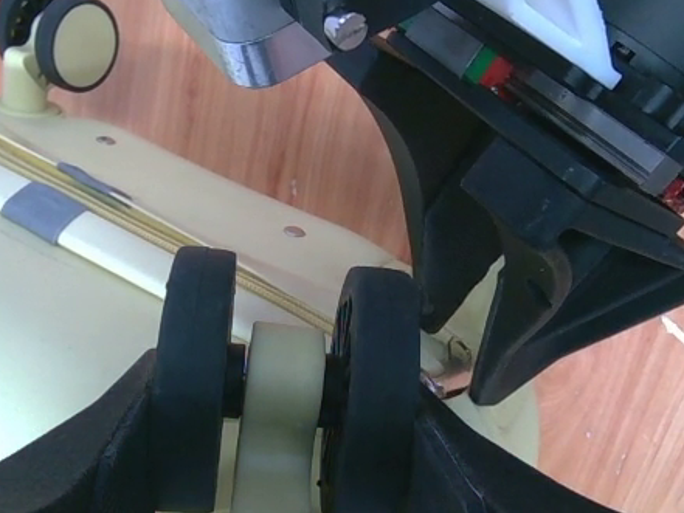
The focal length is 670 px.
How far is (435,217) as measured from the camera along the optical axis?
194 mm

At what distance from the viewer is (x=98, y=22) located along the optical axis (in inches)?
14.42

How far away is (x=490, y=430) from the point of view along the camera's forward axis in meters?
0.22

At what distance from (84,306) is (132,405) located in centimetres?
10.6

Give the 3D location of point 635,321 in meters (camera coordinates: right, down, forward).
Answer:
(0.086, 0.019, 0.202)

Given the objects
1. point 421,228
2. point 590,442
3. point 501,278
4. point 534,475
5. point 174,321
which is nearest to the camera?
point 534,475

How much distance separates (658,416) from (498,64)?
1.005 ft

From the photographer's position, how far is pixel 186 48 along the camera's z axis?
1.484 feet

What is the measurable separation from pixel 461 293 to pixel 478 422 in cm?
4.3

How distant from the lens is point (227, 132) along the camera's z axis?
449mm

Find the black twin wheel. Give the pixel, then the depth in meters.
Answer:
(196, 378), 0.114 meters

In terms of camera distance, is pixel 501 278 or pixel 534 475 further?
pixel 501 278

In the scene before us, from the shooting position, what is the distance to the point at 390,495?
117mm

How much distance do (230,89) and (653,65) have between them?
0.34 metres

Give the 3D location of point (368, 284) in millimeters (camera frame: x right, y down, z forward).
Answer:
(5, 6, 131)

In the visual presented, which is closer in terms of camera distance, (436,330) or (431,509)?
(431,509)

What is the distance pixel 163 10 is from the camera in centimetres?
45.5

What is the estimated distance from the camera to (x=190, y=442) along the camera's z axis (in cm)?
11.4
